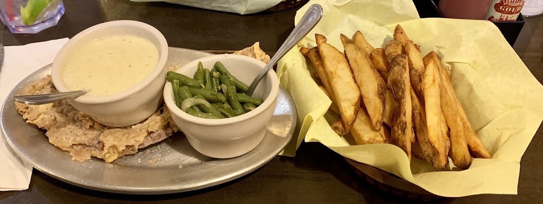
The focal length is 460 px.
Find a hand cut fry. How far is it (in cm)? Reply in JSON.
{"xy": [453, 124], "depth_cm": 41.9}
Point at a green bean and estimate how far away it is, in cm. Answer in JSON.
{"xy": [208, 95], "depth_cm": 43.2}
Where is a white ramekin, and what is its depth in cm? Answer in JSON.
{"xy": [128, 98], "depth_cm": 40.9}
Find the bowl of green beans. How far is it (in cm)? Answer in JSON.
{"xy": [221, 104], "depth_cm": 43.7}
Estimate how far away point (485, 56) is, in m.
0.509
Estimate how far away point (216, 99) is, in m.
0.434
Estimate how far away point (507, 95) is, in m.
0.470
